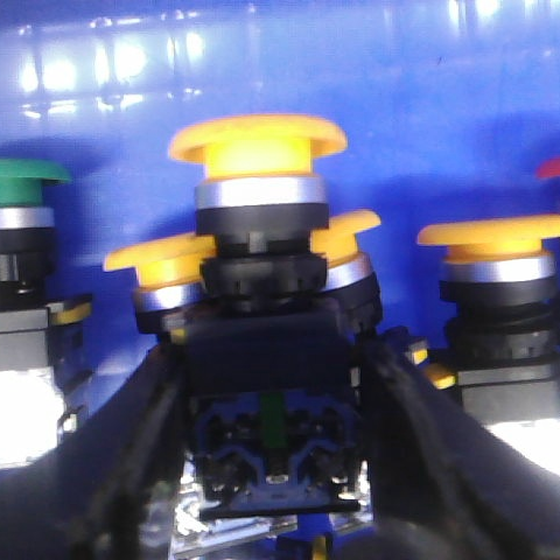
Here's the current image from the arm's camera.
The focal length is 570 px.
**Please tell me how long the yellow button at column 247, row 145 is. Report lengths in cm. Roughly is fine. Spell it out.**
Four centimetres.

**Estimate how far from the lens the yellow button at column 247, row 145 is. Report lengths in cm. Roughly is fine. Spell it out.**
Twelve centimetres.

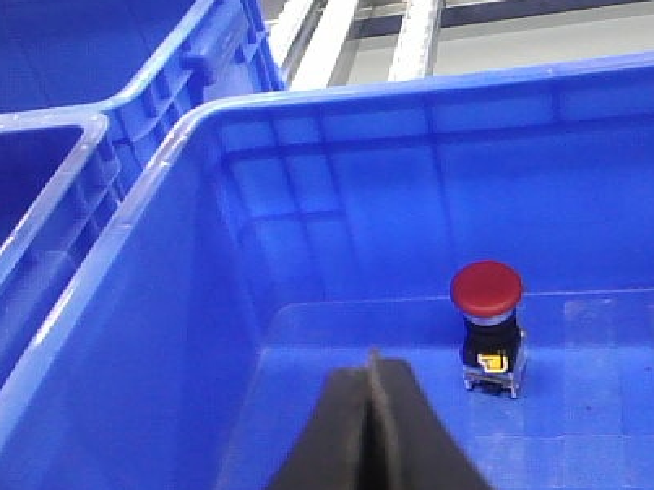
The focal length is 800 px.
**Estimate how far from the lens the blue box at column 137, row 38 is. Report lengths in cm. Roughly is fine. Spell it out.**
Eighty-two centimetres.

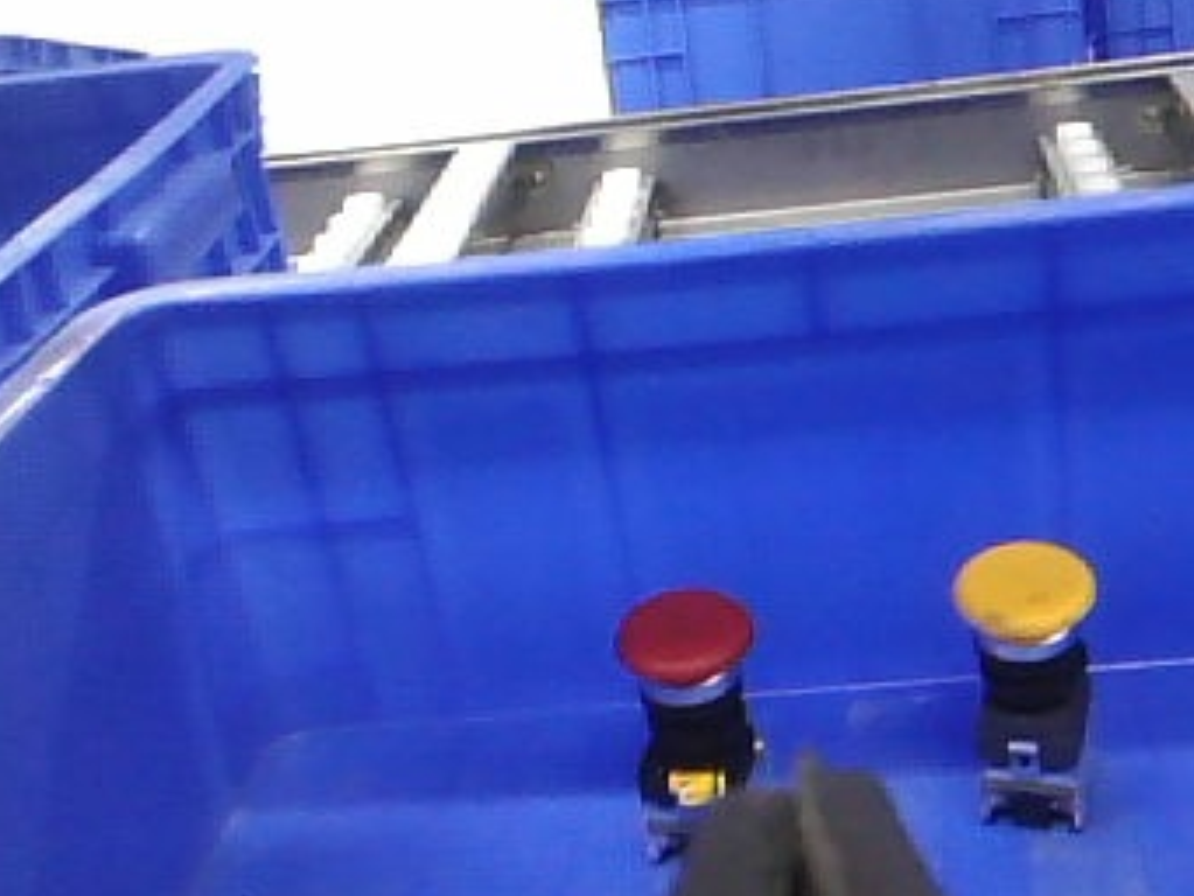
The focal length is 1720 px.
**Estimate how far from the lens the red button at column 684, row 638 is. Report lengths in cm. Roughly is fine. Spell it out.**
Forty-eight centimetres.

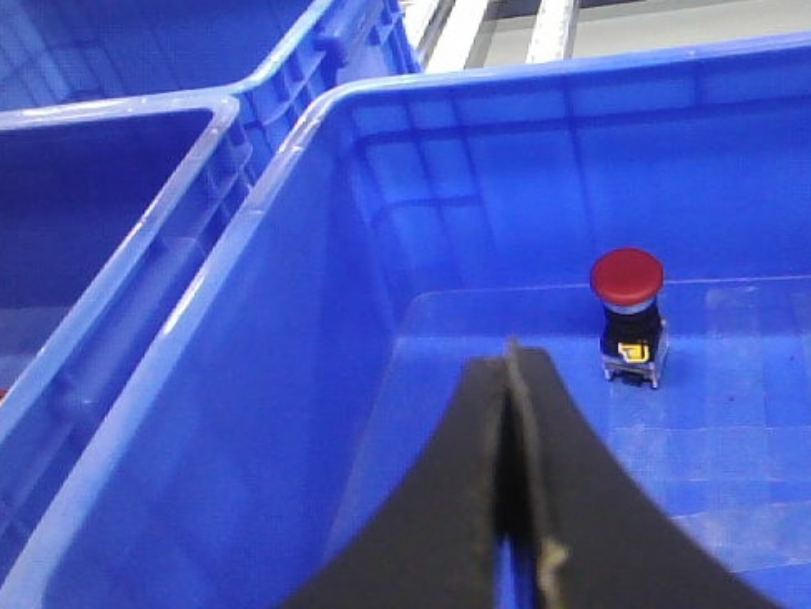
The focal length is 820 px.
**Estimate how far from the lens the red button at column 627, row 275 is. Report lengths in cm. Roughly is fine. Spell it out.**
Forty-three centimetres.

